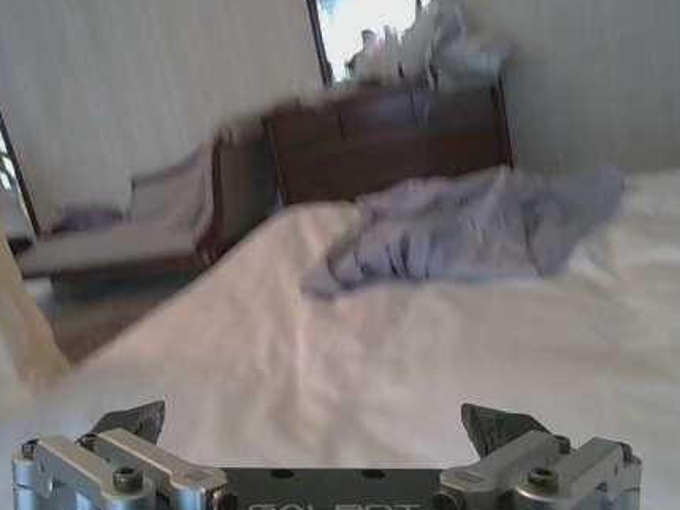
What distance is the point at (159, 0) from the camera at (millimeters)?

3581 mm

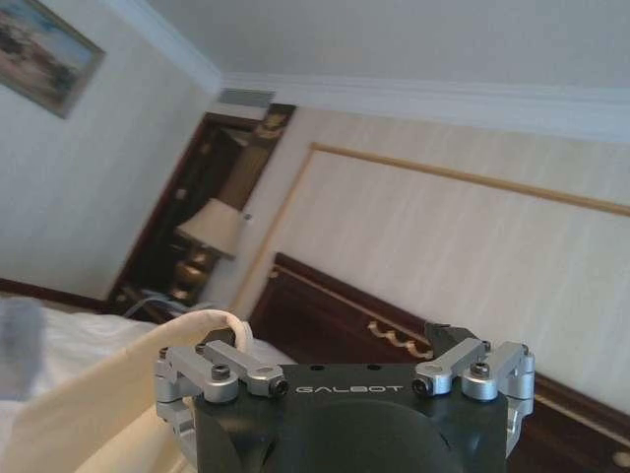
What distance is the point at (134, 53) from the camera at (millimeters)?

3112 mm

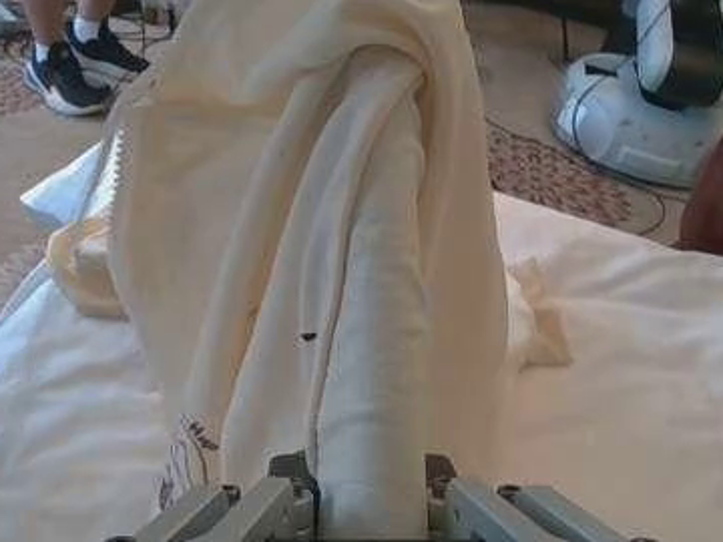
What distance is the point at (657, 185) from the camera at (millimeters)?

2548 mm

